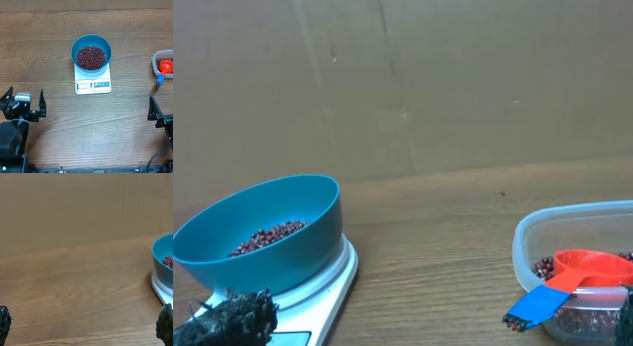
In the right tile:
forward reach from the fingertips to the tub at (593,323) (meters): 0.123
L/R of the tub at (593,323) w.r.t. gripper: right
